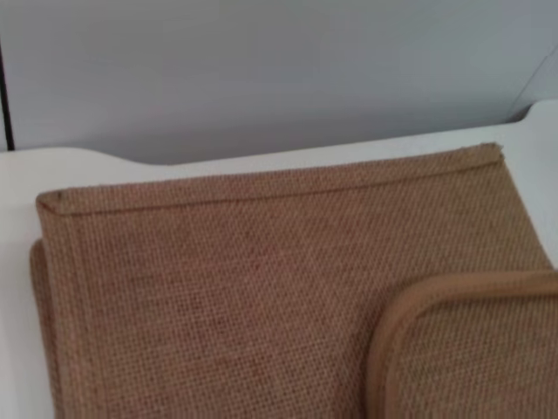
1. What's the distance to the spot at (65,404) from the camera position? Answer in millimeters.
The spot at (65,404) sits about 198 mm away.
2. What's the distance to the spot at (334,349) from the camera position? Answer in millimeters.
The spot at (334,349) sits about 238 mm away.
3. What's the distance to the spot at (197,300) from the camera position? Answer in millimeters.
The spot at (197,300) sits about 235 mm away.
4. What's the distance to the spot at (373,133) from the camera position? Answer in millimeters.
The spot at (373,133) sits about 388 mm away.
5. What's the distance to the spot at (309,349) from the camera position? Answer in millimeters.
The spot at (309,349) sits about 235 mm away.
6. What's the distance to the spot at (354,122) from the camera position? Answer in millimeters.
The spot at (354,122) sits about 371 mm away.
